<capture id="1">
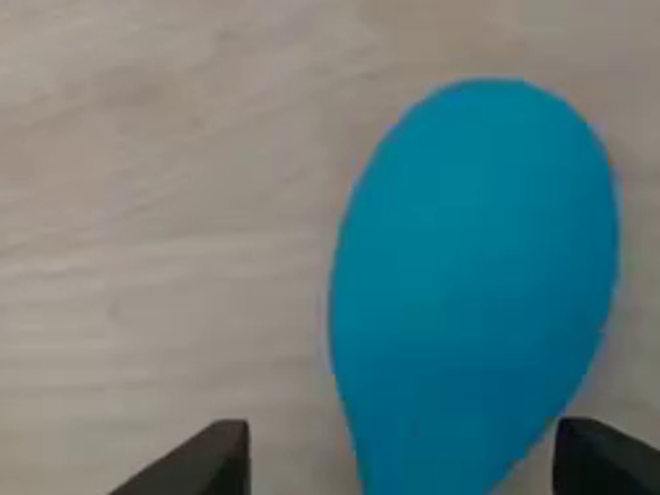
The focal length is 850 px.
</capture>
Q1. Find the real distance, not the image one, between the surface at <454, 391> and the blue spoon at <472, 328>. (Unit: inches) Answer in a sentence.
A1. Between the surface at <454, 391> and the blue spoon at <472, 328>, the distance is 0.3 in.

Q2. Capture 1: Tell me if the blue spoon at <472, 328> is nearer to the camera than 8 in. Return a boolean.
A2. True

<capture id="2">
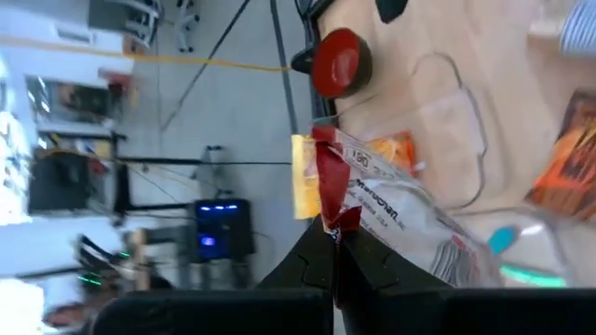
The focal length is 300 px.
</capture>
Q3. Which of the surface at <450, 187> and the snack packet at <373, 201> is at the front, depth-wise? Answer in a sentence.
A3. The nearer to the camera, of the surface at <450, 187> and the snack packet at <373, 201>, is the snack packet at <373, 201>.

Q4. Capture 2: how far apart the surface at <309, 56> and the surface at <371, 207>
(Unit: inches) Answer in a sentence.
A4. Measured point to point, the surface at <309, 56> and the surface at <371, 207> are 21.8 in apart.

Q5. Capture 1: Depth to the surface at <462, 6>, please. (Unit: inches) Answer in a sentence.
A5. Seen from the camera, the surface at <462, 6> lies at a depth of 4.6 in.

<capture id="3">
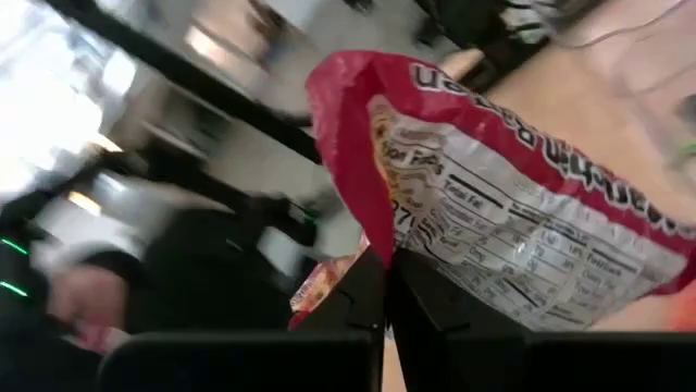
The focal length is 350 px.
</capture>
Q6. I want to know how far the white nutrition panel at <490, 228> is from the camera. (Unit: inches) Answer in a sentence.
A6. The distance between the lens and the white nutrition panel at <490, 228> is 4.1 in.

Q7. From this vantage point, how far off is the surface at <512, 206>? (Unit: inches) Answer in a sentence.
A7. Measured from the camera, the surface at <512, 206> is 4.0 in away.

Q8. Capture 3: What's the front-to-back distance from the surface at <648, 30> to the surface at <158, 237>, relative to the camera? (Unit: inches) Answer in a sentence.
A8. The distance from the camera to the surface at <158, 237> exceeds that to the surface at <648, 30> by 32.4 in.

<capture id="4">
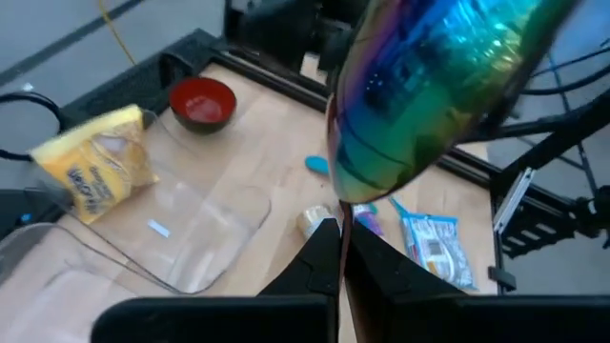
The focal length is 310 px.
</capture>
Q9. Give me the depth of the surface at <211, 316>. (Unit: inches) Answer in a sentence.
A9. The distance between the lens and the surface at <211, 316> is 1.4 in.

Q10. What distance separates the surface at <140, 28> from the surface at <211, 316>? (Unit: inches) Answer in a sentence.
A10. Between the surface at <140, 28> and the surface at <211, 316>, the distance is 90.8 in.

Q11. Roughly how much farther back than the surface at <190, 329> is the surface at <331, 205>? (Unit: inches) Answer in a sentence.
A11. The camera's distance to the surface at <331, 205> is greater than its distance to the surface at <190, 329> by 21.3 in.

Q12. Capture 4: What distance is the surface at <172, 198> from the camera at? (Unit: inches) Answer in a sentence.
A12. The estimated depth of the surface at <172, 198> from the camera is 19.5 in.

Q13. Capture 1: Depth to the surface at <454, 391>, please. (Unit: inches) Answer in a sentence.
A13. The distance between the lens and the surface at <454, 391> is 4.1 in.

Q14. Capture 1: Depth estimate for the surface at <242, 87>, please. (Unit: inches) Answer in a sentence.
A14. From the look of it, the surface at <242, 87> is 4.8 in from the camera.

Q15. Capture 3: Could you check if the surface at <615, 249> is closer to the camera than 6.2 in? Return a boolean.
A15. True

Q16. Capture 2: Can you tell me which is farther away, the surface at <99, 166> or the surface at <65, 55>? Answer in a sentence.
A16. Of the surface at <99, 166> and the surface at <65, 55>, the one farther from the camera is the surface at <65, 55>.

